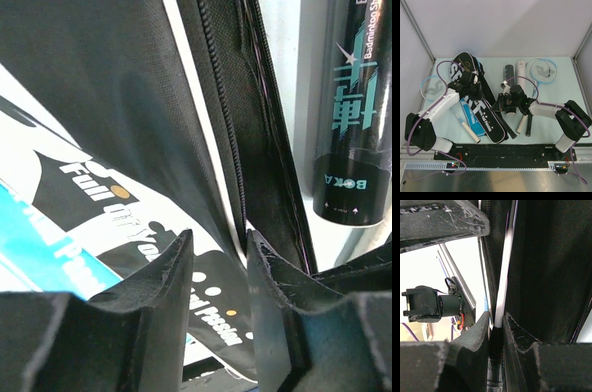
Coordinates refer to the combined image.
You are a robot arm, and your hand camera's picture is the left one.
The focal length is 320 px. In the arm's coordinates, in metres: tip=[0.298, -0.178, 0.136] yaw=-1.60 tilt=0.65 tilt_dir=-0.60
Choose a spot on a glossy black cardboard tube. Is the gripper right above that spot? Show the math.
Glossy black cardboard tube: at (356, 122)
Spot straight below the gripper: (179, 189)
Offset right in the image: about 0.146 m
Offset up in the image: about 0.037 m
Image right, in the arm's axes = (cos(yaw), sin(yaw)) = (cos(-1.60), sin(-1.60)) = (-0.029, -1.000)
Image up, in the arm's axes = (-sin(yaw), cos(yaw)) = (1.000, -0.029)
Move = offset right * image right + offset up * image up = 0.146 * (-0.029, -1.000) + 0.037 * (1.000, -0.029) = (0.033, -0.147) m
Target = tip + move = (0.298, -0.178) + (0.033, -0.147) = (0.331, -0.325) m
Length of the move = sqrt(0.033^2 + (-0.147)^2) = 0.151 m
Lined up (within 0.02 m)? 0.151 >= 0.02, so no
